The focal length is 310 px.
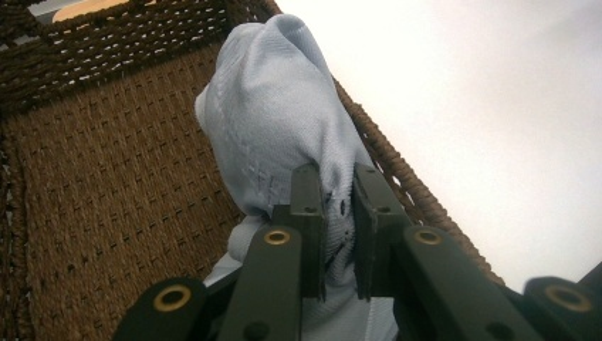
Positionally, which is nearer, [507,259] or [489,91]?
[507,259]

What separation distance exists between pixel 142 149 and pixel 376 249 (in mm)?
275

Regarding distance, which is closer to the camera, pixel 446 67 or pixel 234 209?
pixel 234 209

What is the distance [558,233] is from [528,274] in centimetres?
5.3

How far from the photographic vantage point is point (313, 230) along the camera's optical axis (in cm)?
7.8

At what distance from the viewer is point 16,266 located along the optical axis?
23.7 cm

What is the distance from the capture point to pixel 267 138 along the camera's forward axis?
111 millimetres

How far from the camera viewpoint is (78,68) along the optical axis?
1.010 feet

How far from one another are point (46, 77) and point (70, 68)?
0.073 feet

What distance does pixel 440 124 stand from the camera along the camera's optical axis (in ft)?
1.056

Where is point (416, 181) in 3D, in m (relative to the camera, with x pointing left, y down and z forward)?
(-0.061, 0.005, 0.162)

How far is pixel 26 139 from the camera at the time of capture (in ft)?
0.957

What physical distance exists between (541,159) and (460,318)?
1.106ft

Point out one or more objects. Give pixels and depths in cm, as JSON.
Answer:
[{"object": "basket", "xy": [107, 185], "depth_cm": 27.4}]

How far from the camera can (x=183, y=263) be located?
0.809 ft

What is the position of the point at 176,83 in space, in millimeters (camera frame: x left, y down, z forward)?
(133, -93, 327)

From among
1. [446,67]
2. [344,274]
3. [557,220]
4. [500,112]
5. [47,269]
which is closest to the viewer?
[344,274]

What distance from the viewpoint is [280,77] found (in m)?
0.121
